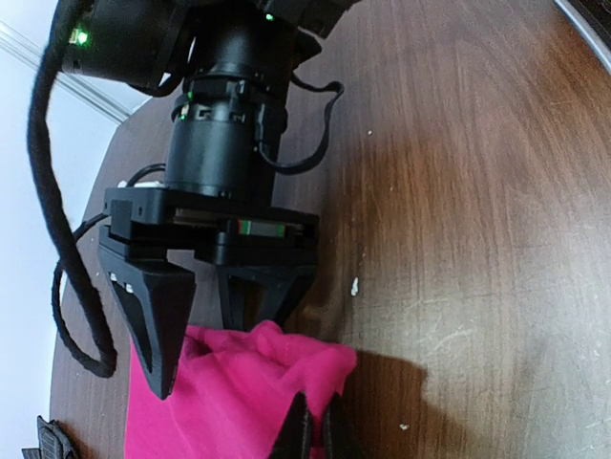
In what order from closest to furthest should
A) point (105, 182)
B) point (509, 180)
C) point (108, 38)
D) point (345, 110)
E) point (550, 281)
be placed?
point (108, 38) → point (550, 281) → point (509, 180) → point (345, 110) → point (105, 182)

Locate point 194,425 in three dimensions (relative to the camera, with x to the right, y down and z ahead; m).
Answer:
(-0.066, 0.103, 0.150)

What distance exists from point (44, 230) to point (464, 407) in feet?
2.047

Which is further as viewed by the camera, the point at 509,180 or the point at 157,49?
the point at 509,180

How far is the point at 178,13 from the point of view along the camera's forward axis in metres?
0.104

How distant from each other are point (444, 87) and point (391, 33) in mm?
87

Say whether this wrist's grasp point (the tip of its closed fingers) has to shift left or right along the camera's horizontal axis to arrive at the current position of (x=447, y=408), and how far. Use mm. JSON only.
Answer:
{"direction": "right", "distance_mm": 60}

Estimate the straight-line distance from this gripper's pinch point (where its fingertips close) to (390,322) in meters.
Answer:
0.071

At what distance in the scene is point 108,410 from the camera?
0.253 metres

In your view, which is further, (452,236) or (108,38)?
(452,236)

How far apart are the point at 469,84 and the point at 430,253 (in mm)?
116

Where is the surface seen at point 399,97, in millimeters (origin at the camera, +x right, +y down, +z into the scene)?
(58, -96, 199)

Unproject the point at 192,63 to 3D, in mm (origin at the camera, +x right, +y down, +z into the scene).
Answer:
(-57, -83, 130)

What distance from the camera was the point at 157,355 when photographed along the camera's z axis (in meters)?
0.120

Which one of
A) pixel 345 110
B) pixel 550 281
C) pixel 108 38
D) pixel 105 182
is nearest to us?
pixel 108 38

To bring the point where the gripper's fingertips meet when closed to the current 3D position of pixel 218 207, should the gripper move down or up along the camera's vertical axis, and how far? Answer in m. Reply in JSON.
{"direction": "up", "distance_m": 0.065}

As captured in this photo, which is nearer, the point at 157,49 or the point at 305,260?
the point at 157,49

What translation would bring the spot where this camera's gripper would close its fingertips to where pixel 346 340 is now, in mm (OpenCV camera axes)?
(16, 0, 68)

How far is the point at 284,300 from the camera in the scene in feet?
0.549

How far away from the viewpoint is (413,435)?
0.126 meters

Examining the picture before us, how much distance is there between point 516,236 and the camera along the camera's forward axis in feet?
0.438

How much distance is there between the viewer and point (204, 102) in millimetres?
128

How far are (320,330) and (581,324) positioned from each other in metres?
0.133

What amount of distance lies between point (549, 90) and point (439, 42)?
0.093 metres

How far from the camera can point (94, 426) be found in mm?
262

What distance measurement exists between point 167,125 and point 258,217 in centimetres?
33.7

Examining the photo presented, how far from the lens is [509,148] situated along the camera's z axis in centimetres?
14.8
